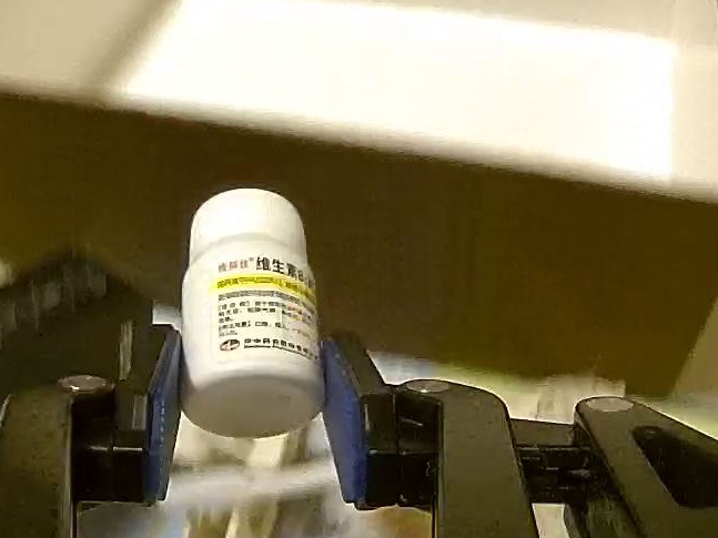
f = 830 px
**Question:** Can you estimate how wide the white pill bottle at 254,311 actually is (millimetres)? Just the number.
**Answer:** 22

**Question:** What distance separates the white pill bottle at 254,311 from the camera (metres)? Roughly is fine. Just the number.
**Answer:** 0.13

